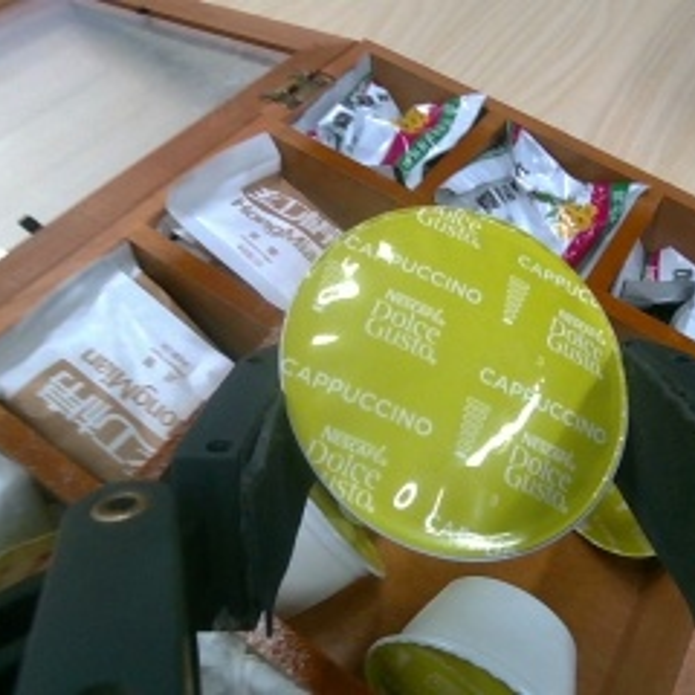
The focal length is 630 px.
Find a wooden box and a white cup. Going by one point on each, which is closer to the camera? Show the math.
Wooden box: at (647, 653), depth ≈ 15.9 cm
White cup: at (485, 644), depth ≈ 13.4 cm
Depths: 13.4 < 15.9
Closer: white cup
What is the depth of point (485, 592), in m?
0.152
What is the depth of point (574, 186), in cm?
22.8
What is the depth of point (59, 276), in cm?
17.3
